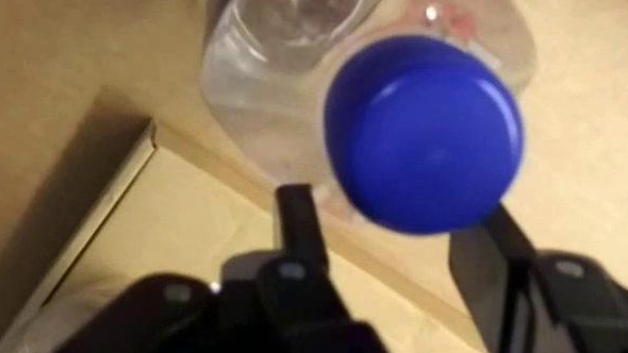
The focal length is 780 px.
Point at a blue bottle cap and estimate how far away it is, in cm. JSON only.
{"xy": [422, 108], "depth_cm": 11.8}
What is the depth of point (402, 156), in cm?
12.0
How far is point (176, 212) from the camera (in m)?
0.293
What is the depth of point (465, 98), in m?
0.117
